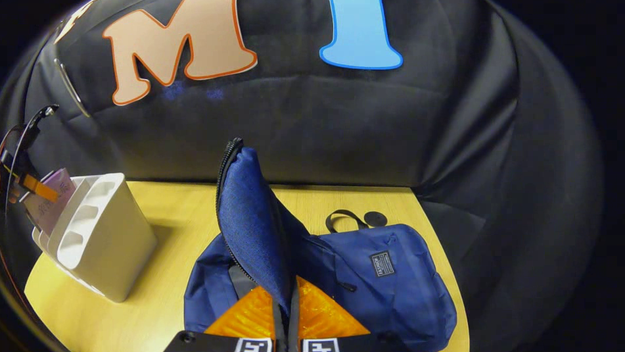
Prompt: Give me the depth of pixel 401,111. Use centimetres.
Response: Approx. 37.0 cm

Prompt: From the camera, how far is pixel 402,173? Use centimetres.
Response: Approx. 47.2 cm

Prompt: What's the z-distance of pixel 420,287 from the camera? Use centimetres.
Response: Approx. 23.5 cm

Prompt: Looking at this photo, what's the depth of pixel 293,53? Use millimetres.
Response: Approx. 302 mm

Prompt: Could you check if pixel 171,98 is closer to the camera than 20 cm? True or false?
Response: False

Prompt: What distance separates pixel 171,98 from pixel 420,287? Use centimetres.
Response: Approx. 59.1 cm

